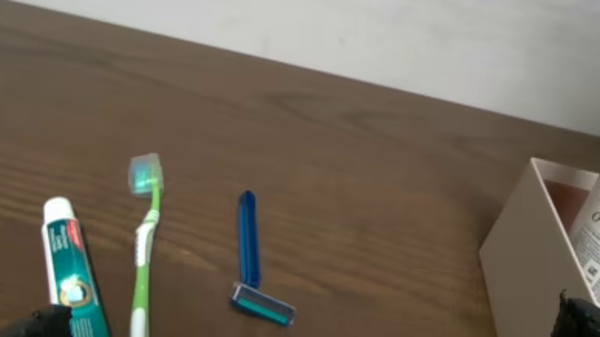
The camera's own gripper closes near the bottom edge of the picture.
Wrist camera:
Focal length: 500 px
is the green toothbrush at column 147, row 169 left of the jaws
Yep.
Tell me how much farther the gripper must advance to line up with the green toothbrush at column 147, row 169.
25.6 centimeters in the pointing direction.
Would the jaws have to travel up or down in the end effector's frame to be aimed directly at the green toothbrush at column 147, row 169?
You'd move down.
